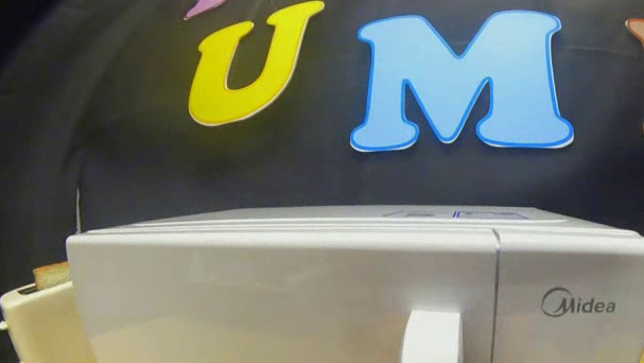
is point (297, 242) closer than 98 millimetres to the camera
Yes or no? No.
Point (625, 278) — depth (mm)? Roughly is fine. 82 millimetres.
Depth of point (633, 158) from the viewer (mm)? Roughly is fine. 366 millimetres.
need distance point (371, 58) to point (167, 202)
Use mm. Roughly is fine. 509 millimetres.
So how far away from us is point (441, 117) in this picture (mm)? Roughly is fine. 513 millimetres.
